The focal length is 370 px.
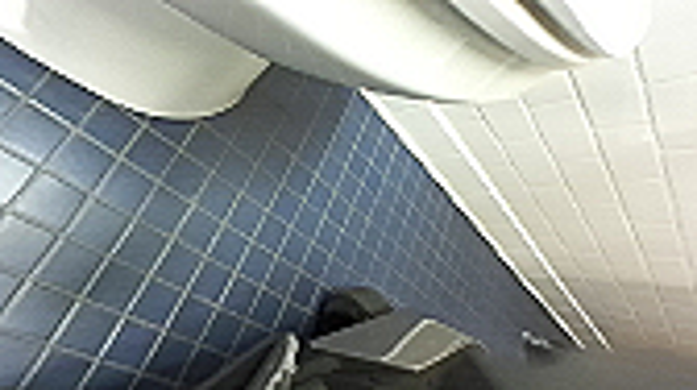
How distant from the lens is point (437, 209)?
920mm

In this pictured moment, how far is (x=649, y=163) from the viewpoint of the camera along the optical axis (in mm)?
666

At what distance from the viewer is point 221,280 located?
0.529 m

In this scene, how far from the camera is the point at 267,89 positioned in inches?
23.60

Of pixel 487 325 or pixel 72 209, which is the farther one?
pixel 487 325

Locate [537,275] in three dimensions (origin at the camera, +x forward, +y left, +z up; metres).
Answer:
(1.193, -0.624, -0.229)

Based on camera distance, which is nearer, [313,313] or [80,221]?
[80,221]

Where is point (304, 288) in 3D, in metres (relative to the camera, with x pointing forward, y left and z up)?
(0.628, 0.065, -0.141)

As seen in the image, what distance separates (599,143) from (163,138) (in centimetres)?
71.9

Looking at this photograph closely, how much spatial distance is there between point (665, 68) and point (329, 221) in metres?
0.550

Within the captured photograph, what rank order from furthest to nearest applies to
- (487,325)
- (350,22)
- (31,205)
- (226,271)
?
(487,325) → (226,271) → (31,205) → (350,22)

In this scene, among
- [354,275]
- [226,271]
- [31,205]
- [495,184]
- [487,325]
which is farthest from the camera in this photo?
[487,325]

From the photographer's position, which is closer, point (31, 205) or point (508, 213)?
point (31, 205)

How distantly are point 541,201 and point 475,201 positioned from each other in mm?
155

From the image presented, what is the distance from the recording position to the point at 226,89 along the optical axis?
453 millimetres

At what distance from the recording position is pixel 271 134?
0.600m

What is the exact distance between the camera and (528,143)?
0.727 m

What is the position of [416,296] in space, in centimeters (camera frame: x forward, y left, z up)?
(84.6, -16.7, -20.9)

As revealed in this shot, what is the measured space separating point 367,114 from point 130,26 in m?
0.494

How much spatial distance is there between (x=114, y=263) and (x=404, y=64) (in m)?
0.417

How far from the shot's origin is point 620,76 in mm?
551

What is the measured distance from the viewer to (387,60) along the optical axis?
7.17 inches

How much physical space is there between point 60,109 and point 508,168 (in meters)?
0.785
